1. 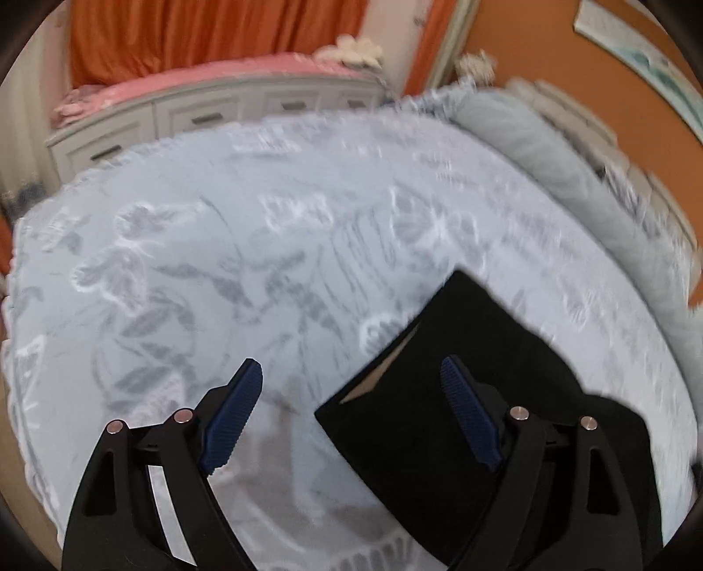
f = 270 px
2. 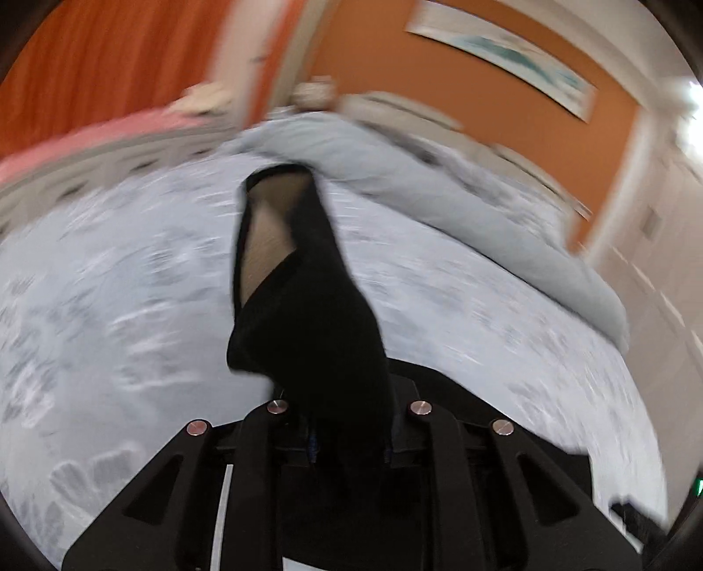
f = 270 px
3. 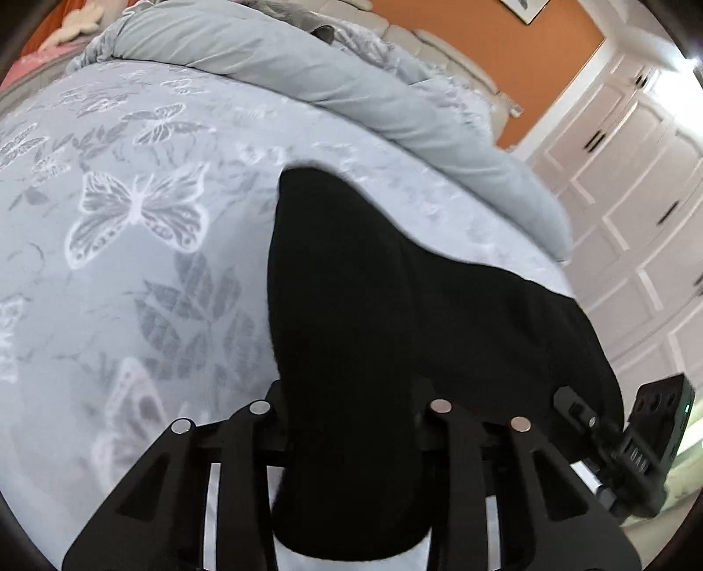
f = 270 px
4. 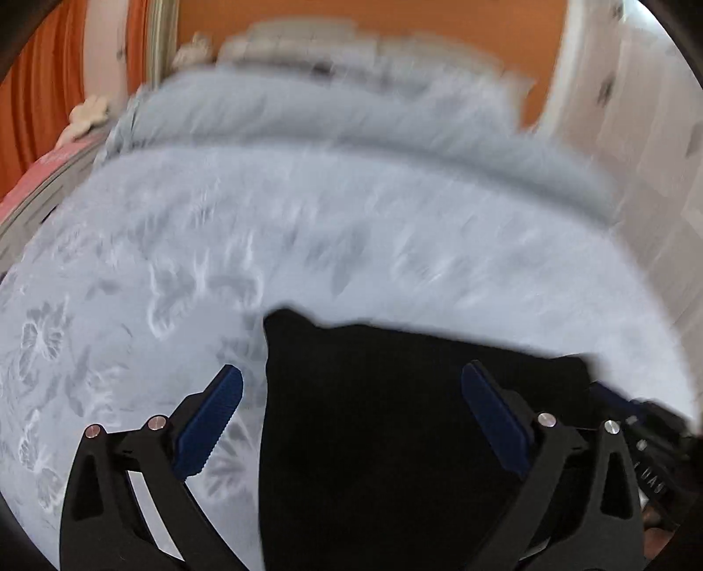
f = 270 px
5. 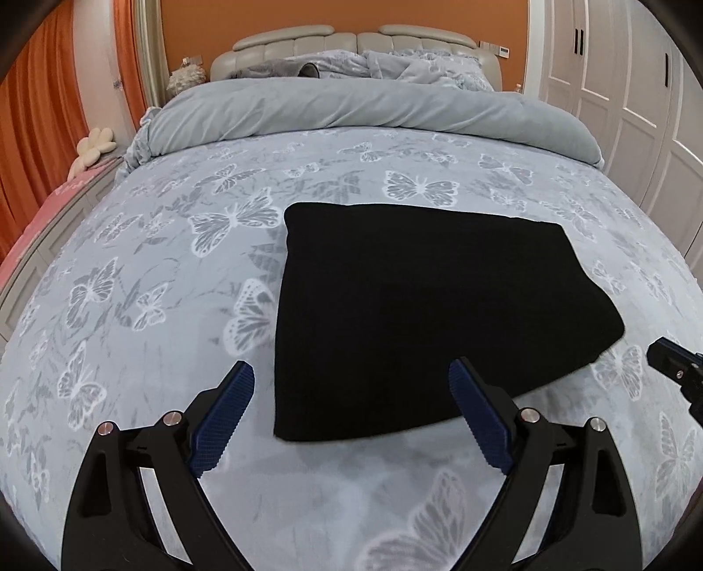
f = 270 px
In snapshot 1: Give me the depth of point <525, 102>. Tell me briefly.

Close to 103 cm.

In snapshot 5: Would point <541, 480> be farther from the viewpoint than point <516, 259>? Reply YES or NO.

NO

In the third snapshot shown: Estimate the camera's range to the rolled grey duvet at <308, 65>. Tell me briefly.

Roughly 46 cm from the viewpoint.

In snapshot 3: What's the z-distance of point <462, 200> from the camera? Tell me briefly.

Roughly 55 cm.

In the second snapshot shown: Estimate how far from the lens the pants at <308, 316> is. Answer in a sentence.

That's 7 cm.

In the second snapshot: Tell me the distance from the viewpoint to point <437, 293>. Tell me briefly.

About 48 cm.

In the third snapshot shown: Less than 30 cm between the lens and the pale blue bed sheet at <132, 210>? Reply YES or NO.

YES

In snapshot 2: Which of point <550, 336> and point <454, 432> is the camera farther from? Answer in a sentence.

I'd go with point <550, 336>.

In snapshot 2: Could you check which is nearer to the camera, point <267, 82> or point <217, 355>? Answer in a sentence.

It's point <217, 355>.

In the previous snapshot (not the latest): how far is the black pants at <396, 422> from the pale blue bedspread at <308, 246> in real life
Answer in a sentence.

It's about 22 cm.

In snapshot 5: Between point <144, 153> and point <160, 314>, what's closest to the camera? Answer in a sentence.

The closer one is point <160, 314>.

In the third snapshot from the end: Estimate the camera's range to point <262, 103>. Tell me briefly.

Estimated at 40 cm.

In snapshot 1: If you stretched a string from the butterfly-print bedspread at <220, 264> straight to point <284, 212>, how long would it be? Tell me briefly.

8 cm or so.

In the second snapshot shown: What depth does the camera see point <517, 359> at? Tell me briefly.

Depth: 40 cm.

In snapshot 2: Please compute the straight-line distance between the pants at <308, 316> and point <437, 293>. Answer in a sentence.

I get 45 cm.

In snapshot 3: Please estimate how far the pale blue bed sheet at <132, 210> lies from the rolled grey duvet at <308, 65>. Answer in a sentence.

They're about 52 cm apart.

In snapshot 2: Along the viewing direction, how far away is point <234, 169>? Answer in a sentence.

It's about 68 cm away.

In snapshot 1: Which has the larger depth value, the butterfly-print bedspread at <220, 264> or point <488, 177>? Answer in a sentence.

Point <488, 177> is more distant.

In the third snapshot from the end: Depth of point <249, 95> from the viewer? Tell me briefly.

Roughly 40 cm.

